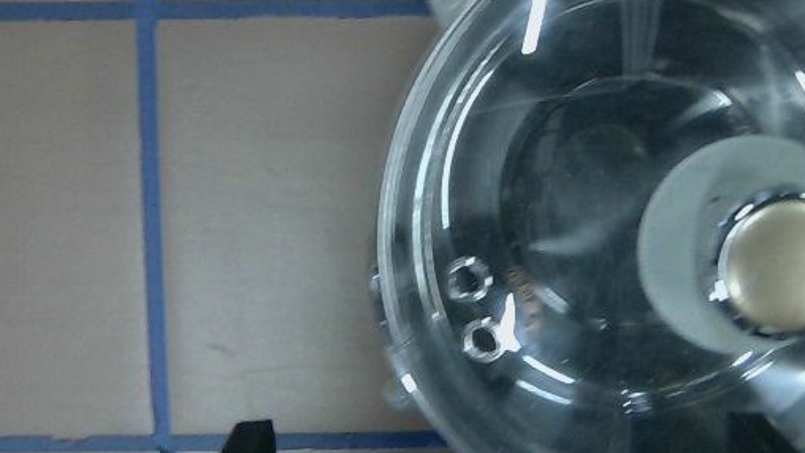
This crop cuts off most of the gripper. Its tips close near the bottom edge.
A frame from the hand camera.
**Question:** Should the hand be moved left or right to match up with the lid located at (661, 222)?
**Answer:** Right

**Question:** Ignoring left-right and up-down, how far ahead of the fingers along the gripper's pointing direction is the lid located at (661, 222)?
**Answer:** Approx. 0.069 meters

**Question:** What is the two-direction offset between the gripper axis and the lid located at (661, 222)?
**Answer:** 0.056 meters to the right, 0.035 meters up

